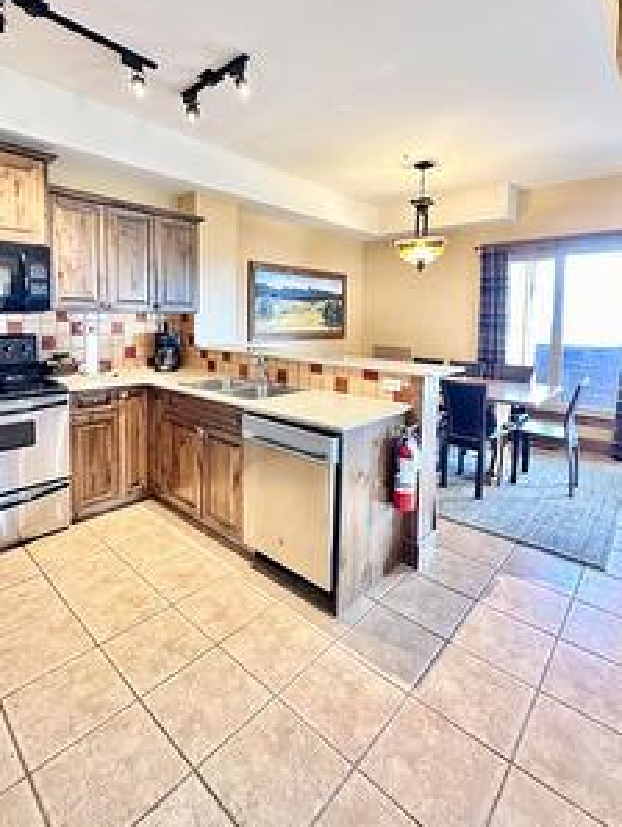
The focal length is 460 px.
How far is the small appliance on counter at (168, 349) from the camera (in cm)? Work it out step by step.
Edge pixels: (168, 321), (157, 371)
Real span ≈ 39.4 cm
Apparent span = sqrt((168 - 157)^2 + (371 - 321)^2) = 51 px
Distance from the camera = focal length * real span / apparent span = 460 * 39.4 / 51 = 355.4 cm
